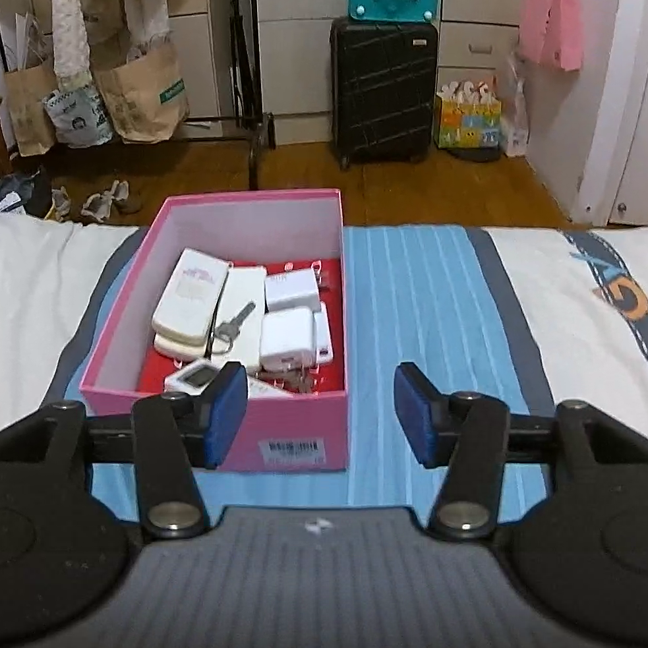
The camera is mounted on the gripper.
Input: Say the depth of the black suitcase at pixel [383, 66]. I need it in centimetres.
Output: about 157.4 cm
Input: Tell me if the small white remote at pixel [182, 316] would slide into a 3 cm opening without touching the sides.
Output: no
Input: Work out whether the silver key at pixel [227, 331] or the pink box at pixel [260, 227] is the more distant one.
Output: the pink box
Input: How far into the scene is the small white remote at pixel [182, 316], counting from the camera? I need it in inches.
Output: about 18.7 in
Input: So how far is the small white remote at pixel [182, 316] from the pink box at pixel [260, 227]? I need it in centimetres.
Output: about 15.7 cm
